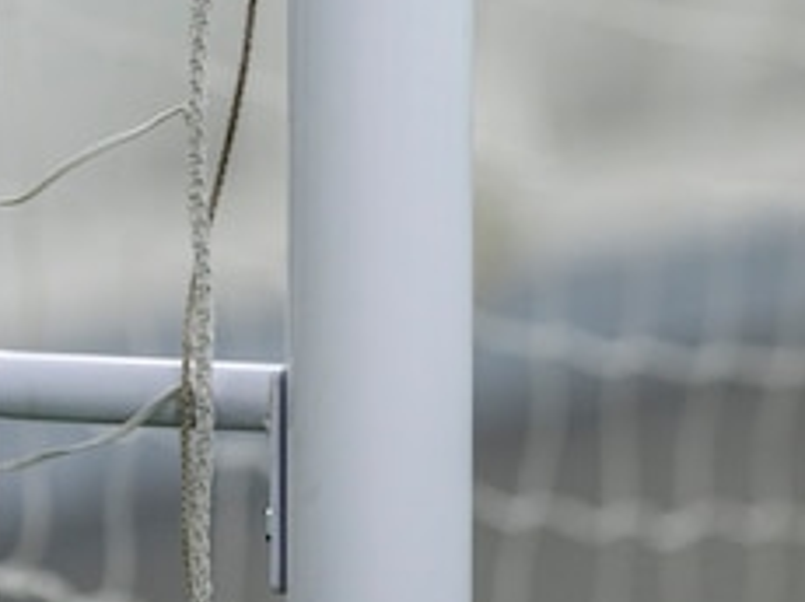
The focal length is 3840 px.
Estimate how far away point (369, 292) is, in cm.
177.2
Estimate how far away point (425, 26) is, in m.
1.777
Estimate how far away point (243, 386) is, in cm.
189.2
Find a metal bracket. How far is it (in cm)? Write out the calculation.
Position in the image: (278, 481)
Endpoints: (278, 589), (281, 369)
Apparent span = √((281 - 278)² + (589 - 369)²) = 220 px
Physical span ≈ 10.5 cm
Depth = focal length × physical span / apparent span = 3840 × 10.5 / 220 = 183.3 cm
